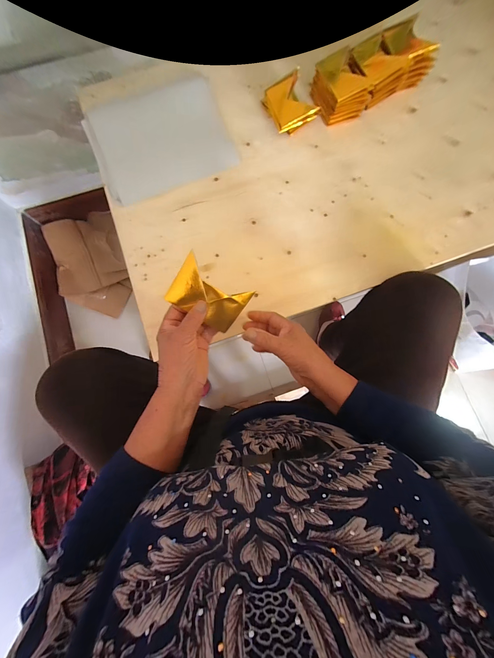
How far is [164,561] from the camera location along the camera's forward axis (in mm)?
172

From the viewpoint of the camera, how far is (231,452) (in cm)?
29.1

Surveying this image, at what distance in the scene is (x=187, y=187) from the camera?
50.8cm

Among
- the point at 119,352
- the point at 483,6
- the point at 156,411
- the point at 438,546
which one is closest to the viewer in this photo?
the point at 438,546

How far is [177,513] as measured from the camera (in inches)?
7.88

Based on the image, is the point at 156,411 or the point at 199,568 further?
the point at 156,411

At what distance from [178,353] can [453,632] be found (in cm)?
27.7

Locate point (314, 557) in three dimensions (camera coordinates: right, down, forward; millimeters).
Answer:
(43, 146, 158)

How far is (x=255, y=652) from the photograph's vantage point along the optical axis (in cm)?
12.3

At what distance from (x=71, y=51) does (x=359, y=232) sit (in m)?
0.705

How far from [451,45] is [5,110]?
3.439ft

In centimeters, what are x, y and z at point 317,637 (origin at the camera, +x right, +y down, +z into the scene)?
(3.5, 15.5, 12.5)

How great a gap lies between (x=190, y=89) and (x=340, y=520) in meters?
0.779

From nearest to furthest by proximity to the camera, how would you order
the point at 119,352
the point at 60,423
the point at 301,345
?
the point at 301,345 → the point at 60,423 → the point at 119,352

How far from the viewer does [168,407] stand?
0.933ft

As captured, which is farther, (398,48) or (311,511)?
(398,48)

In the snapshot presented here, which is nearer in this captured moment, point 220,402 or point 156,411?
point 156,411

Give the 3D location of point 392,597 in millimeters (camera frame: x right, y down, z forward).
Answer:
(80, 149, 138)

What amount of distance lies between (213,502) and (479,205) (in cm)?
68.4

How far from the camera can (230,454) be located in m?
0.289

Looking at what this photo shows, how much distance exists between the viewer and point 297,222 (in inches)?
19.16

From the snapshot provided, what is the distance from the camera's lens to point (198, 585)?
15.4 cm

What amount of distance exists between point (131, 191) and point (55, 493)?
61.9cm
